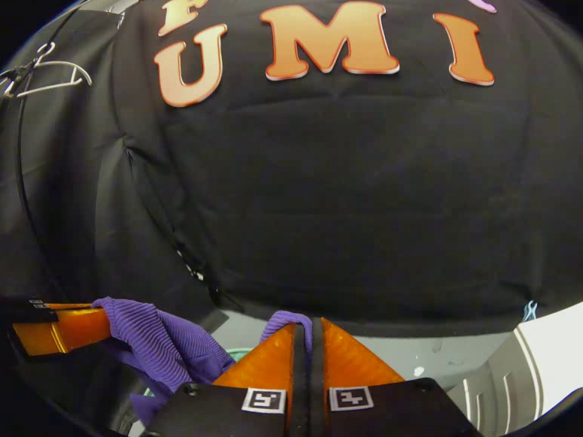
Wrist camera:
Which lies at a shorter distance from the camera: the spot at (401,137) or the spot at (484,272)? The spot at (401,137).
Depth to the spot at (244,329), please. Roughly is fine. Somewhere near 43 inches.
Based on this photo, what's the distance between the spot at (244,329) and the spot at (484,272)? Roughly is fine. Somewhere around 44 inches.
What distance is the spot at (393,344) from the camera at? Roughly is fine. It's 34 inches away.
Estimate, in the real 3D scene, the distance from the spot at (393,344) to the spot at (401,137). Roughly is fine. Estimated: 37 inches.
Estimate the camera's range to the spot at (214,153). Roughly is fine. Estimated at 29 inches.
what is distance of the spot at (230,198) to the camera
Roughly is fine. The camera is 32 inches from the spot at (230,198).
